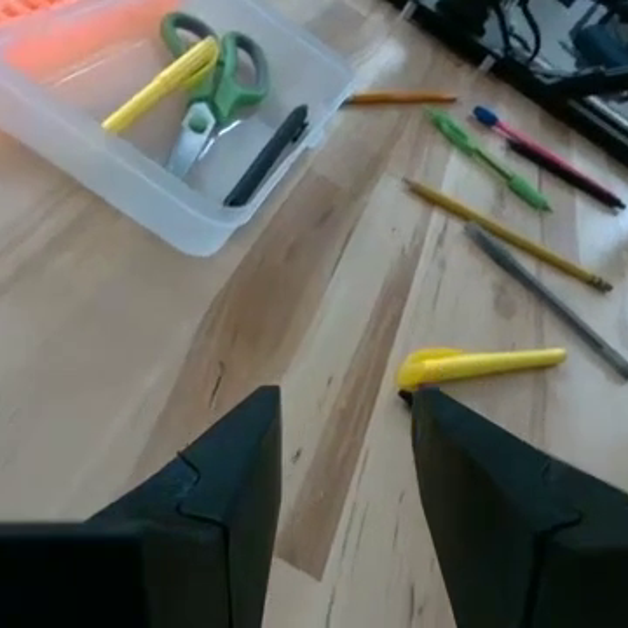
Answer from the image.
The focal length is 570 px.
Q: How much lateral travel brings the tool tip in line with the yellow marker at x=436, y=365?
a) left: 0.056 meters b) right: 0.056 meters
A: b
Q: How far past the fingertips, in the pointing direction, is the dark pen at x=283, y=133?
a) 0.419 meters b) 0.271 meters
A: b
Q: Figure out the distance from the fingertips to the green-handled scissors at x=220, y=95.
a) 0.661 meters b) 0.431 meters c) 0.183 meters d) 0.281 meters
A: d
Q: For the fingers to point straight at the dark pen at x=283, y=133, how much horizontal and vertical travel is needed?
a) left: 0.023 meters / down: 0.044 meters b) left: 0.023 meters / up: 0.044 meters c) right: 0.023 meters / down: 0.044 meters d) right: 0.023 meters / up: 0.044 meters
A: b
Q: tcp to the yellow marker at x=436, y=365 along the approach axis, how far
a) 0.093 meters b) 0.284 meters c) 0.162 meters d) 0.053 meters
A: c
